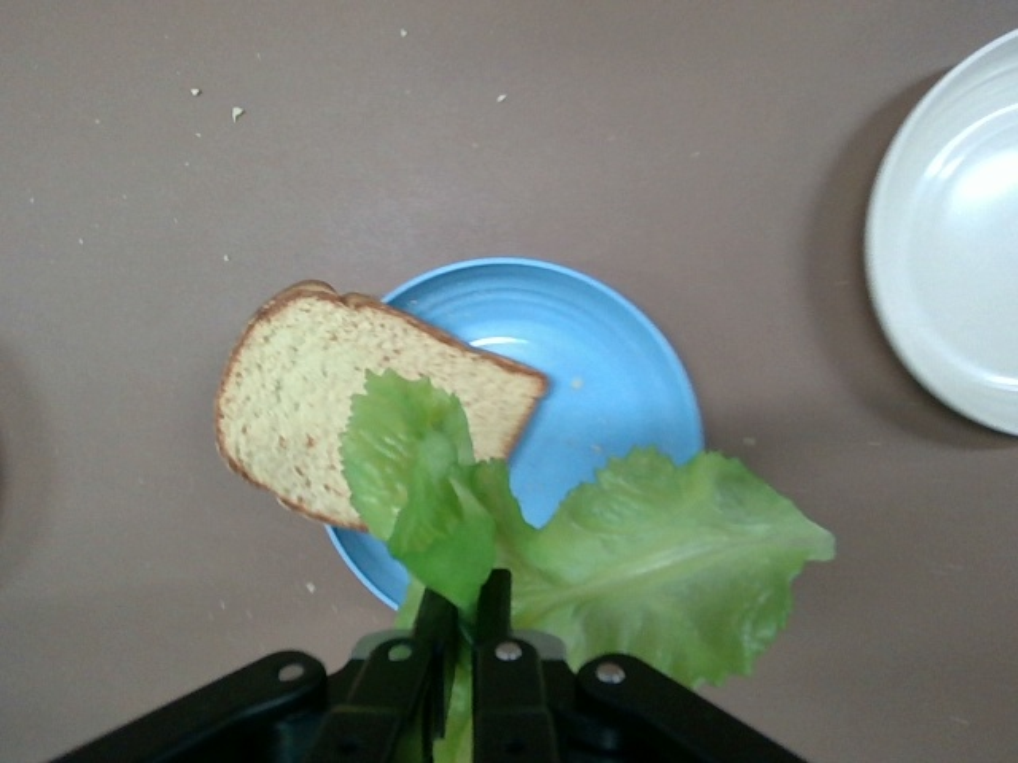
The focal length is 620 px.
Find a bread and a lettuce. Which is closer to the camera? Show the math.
Bread: pixel (298, 364), depth ≈ 28.8 cm
Lettuce: pixel (665, 563), depth ≈ 17.3 cm
Depths: 17.3 < 28.8
Answer: lettuce
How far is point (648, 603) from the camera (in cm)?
16.5
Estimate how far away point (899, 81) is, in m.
0.309
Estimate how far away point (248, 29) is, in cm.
32.5
